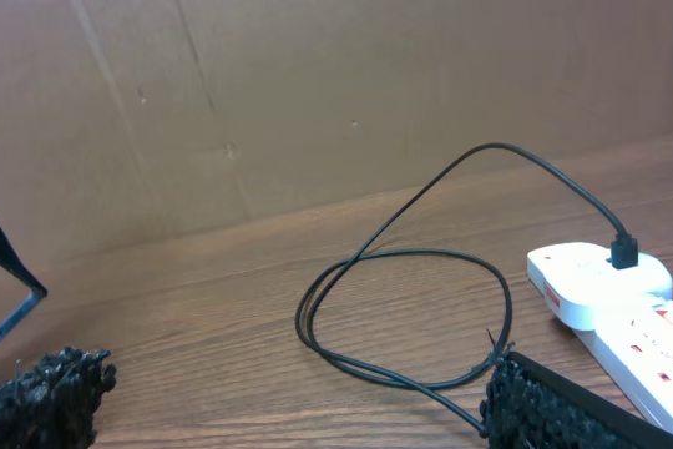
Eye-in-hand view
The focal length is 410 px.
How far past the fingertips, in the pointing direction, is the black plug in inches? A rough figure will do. 6 inches.
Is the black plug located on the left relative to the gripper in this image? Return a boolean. False
